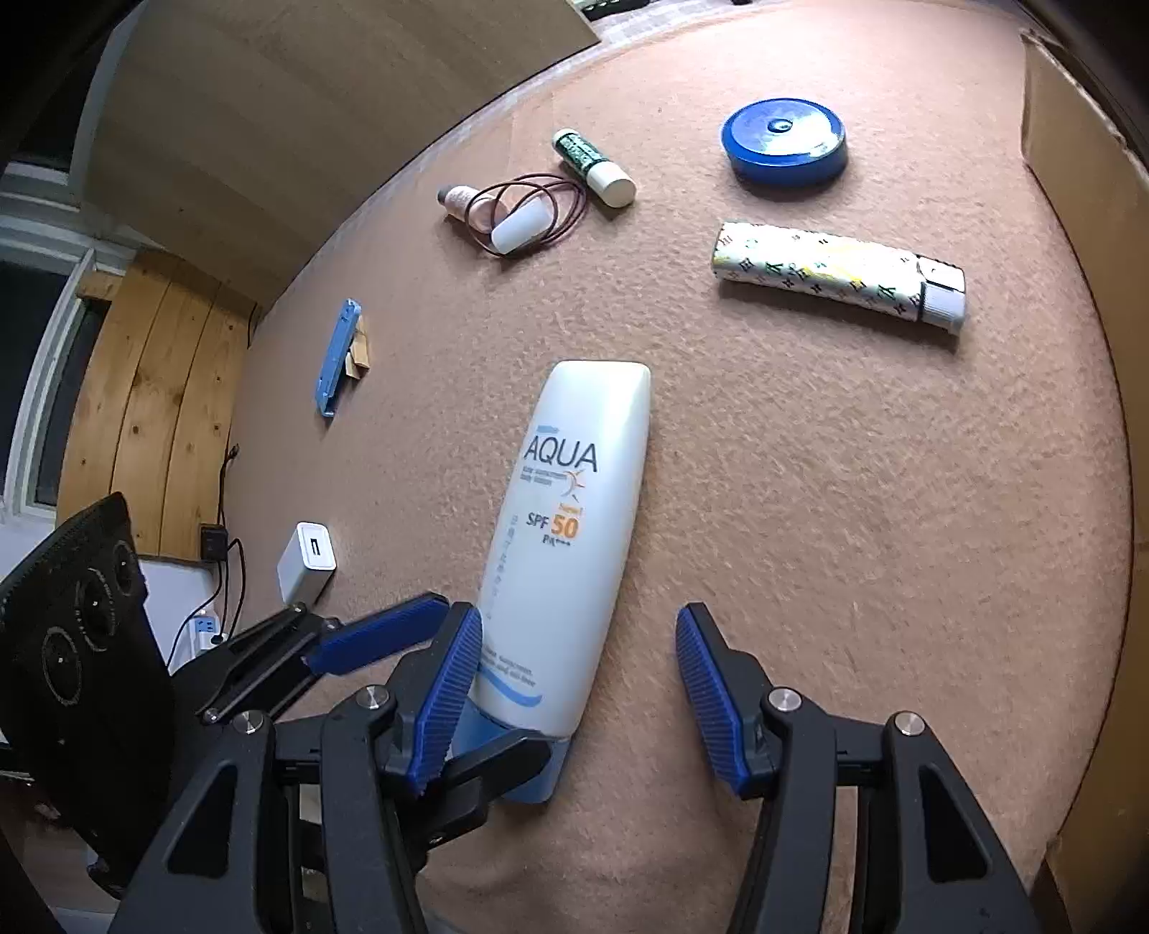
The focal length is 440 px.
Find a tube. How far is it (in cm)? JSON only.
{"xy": [556, 559], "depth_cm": 11.4}
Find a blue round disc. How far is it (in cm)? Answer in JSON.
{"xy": [780, 141], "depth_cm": 10.2}
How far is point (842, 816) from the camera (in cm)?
8.0
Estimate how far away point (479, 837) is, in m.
0.146
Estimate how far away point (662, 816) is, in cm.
10.9
